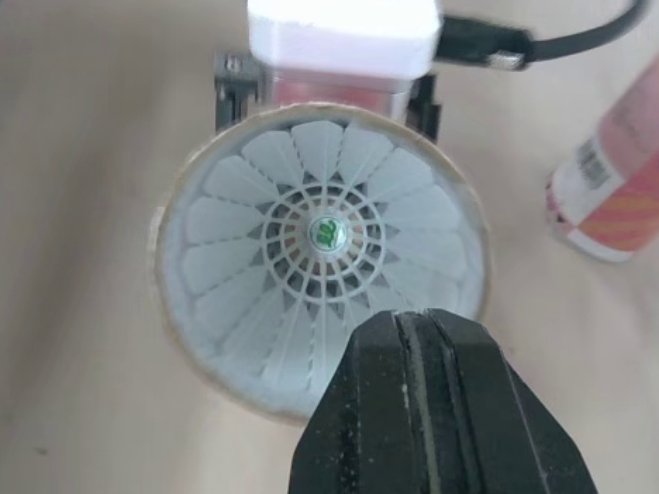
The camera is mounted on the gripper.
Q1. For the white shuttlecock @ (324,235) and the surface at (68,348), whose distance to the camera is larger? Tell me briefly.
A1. The surface at (68,348) sits farther back.

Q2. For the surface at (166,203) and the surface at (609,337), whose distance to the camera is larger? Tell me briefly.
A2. The surface at (609,337) sits farther back.

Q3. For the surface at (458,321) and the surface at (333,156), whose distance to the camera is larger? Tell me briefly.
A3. The surface at (333,156) sits farther back.

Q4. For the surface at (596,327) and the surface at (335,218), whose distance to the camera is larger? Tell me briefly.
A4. The surface at (596,327) sits farther back.

